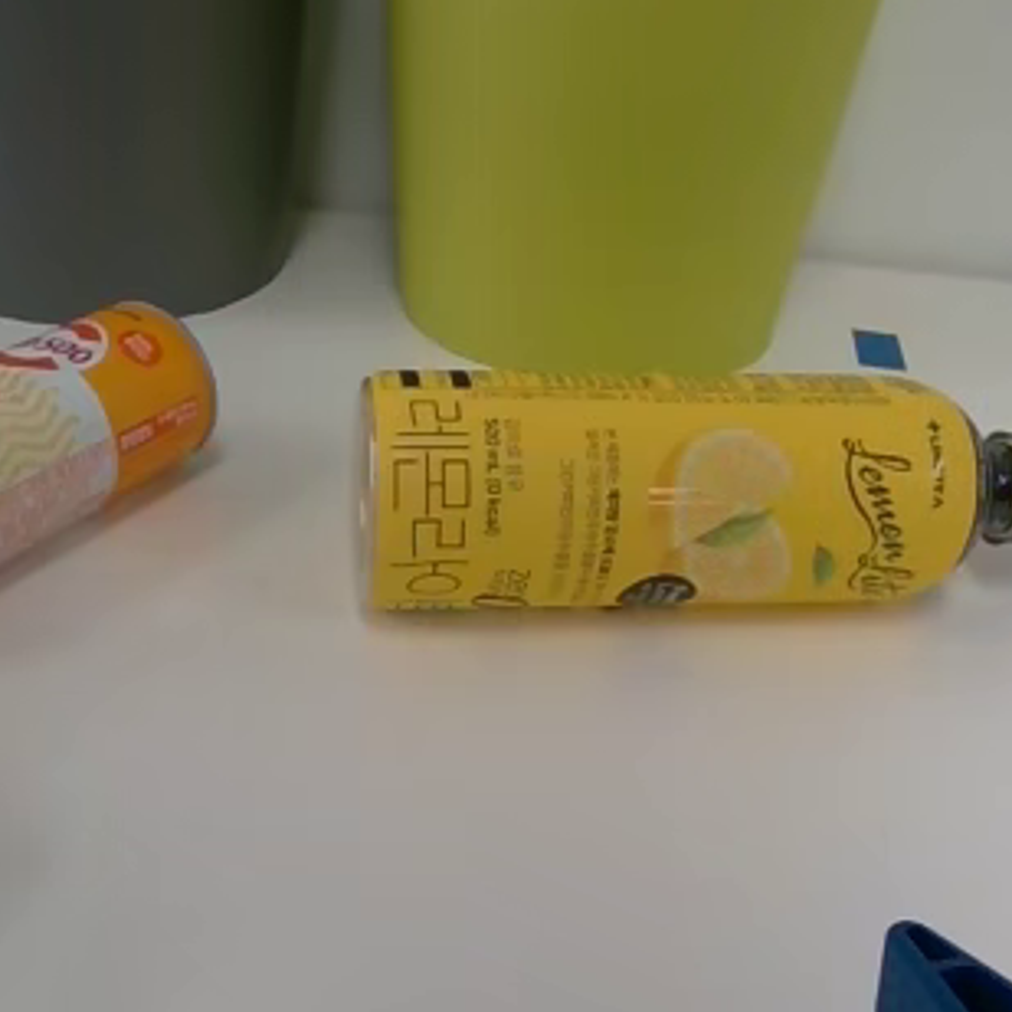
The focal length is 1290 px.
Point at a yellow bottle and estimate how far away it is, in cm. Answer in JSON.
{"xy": [447, 486], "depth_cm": 31.9}
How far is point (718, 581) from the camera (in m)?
0.34
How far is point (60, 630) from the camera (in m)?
0.34
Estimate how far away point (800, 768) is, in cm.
31.5
